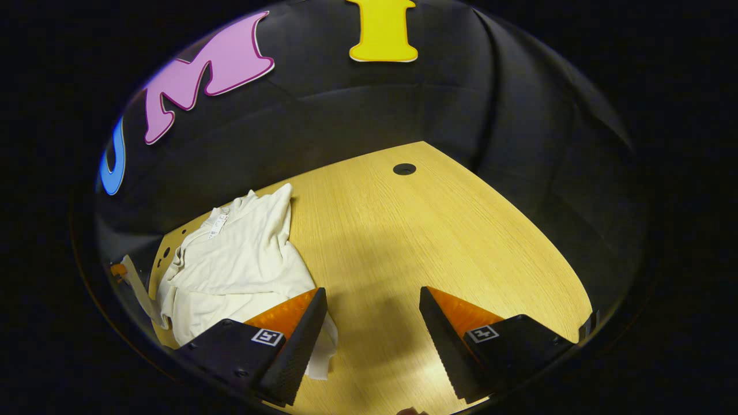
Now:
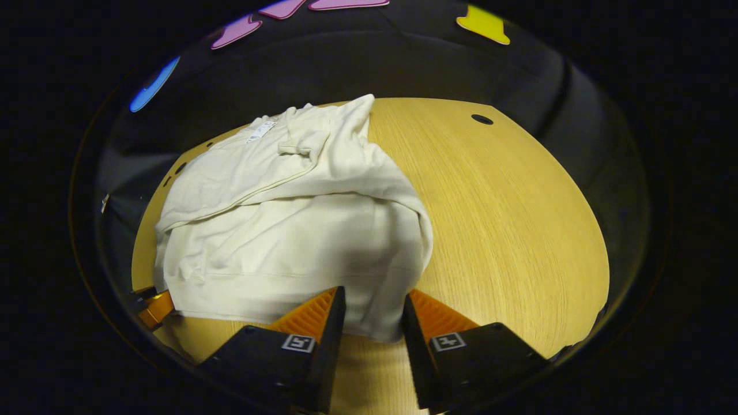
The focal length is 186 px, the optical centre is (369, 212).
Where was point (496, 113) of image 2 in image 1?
[425, 150]
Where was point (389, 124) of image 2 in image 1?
[309, 208]
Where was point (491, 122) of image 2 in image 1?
[414, 169]
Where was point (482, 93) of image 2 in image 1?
[408, 129]
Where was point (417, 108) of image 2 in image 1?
[338, 177]
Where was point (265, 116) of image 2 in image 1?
[219, 208]
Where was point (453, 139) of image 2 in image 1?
[364, 213]
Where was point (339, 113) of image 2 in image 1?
[265, 210]
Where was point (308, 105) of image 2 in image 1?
[250, 192]
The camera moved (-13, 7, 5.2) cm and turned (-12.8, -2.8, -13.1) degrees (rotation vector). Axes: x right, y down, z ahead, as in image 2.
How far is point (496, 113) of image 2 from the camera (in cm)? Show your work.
Same point in image 1: (425, 150)
Lens distortion: too large to triangulate
Depth ≈ 37.5 cm
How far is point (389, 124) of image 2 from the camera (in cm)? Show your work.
Same point in image 1: (309, 208)
Lens distortion: too large to triangulate
Depth ≈ 31.1 cm
